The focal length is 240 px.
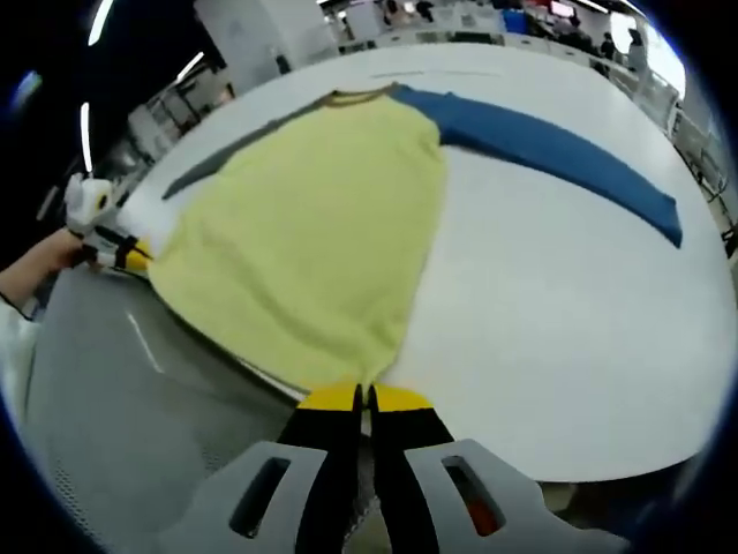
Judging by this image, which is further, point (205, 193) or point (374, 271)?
point (205, 193)

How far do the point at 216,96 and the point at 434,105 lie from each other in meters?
5.629

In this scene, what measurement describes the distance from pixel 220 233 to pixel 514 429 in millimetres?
299

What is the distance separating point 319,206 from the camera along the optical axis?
0.199 metres

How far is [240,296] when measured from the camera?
0.578 ft

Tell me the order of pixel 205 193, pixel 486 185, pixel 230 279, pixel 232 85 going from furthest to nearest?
pixel 232 85
pixel 205 193
pixel 230 279
pixel 486 185

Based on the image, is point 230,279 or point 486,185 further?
point 230,279

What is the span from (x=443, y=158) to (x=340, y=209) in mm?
99

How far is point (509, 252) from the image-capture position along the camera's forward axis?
13.3 cm

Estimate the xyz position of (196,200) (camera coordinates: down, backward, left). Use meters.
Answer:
(-0.126, -0.319, 0.278)

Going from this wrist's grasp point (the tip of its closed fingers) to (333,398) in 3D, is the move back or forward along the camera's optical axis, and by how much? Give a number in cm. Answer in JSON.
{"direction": "back", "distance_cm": 3.1}

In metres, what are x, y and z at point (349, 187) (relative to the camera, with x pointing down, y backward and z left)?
(-0.076, -0.200, 0.013)

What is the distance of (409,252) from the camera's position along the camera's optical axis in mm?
150

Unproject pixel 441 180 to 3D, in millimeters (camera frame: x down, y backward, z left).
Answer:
(-75, -175, -59)

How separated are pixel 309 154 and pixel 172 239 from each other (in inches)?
9.49

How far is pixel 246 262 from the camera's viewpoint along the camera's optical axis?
193mm

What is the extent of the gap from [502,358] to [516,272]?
0.052m

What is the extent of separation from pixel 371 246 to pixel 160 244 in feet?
1.226

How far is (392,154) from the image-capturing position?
209 millimetres

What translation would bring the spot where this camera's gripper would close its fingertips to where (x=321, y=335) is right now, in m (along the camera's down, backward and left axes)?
(-0.021, -0.012, 0.037)

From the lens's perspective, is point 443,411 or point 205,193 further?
point 205,193

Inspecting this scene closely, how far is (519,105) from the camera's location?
22.2 centimetres

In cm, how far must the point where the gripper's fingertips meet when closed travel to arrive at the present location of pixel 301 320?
6.2

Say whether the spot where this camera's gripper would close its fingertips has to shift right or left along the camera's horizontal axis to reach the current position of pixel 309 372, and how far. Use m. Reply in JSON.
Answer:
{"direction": "left", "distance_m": 0.043}

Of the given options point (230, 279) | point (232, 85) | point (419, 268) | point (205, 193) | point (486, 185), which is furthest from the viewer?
point (232, 85)

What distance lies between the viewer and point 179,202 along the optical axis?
1.193 ft

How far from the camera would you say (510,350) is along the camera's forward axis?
0.106 meters
